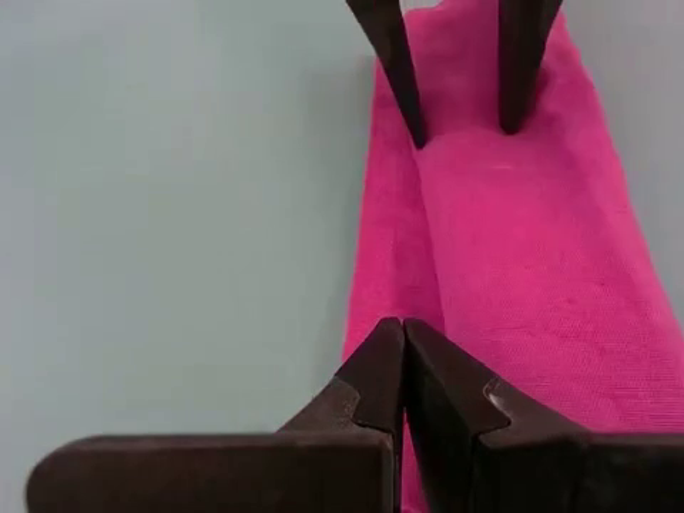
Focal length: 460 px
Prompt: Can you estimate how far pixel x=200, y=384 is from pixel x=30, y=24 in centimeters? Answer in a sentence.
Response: Pixel x=30, y=24 and pixel x=200, y=384 sit about 34.5 centimeters from each other.

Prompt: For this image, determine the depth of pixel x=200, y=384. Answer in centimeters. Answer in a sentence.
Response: Pixel x=200, y=384 sits 15.9 centimeters from the camera.

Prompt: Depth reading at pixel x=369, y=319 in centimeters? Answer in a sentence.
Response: The camera is separated from pixel x=369, y=319 by 16.2 centimeters.

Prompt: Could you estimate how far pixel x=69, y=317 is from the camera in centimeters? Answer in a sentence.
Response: The camera depth at pixel x=69, y=317 is 18.5 centimeters.

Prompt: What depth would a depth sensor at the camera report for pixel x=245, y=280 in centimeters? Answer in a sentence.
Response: From where the picture was taken, pixel x=245, y=280 is about 18.2 centimeters away.

